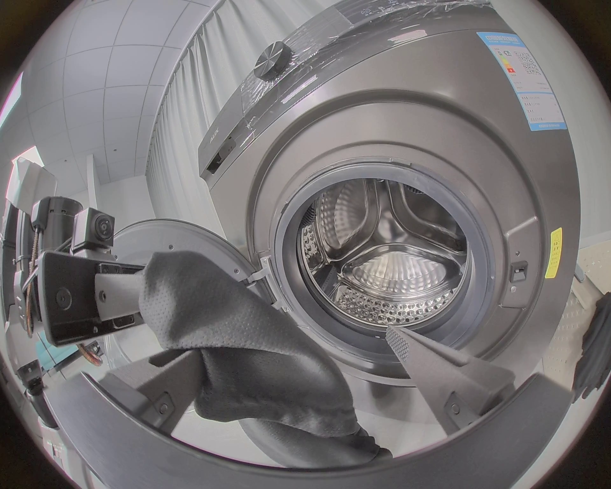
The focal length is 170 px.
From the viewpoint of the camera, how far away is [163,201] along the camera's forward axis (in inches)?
92.99

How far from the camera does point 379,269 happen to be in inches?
19.62

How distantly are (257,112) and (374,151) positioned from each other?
6.87 inches

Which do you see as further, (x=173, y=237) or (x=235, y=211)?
(x=235, y=211)

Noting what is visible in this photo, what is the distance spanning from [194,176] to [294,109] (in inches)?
64.59

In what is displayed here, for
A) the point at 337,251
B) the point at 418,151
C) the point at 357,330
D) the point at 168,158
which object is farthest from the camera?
the point at 168,158

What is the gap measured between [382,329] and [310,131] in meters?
0.37

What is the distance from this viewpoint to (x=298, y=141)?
19.6 centimetres

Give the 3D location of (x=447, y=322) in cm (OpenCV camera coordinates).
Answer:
(21.6, 12.1, 18.9)

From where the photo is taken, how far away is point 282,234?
26.5cm

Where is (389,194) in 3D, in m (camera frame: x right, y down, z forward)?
(0.221, -0.130, 0.399)

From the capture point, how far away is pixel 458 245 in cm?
34.8

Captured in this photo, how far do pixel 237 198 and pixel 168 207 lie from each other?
2.91 metres

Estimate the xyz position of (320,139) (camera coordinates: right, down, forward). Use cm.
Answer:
(1.8, -12.7, 17.9)

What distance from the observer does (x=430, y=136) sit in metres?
0.12

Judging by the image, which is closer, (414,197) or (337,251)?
(414,197)

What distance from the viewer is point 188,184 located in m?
1.46

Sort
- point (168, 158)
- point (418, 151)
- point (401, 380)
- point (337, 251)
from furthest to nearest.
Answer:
1. point (168, 158)
2. point (337, 251)
3. point (401, 380)
4. point (418, 151)

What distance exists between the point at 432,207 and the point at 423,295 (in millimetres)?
253

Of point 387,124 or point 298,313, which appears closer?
point 387,124

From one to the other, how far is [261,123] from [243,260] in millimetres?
240

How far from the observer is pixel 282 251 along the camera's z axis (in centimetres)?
28.4

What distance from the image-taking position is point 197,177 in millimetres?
1296
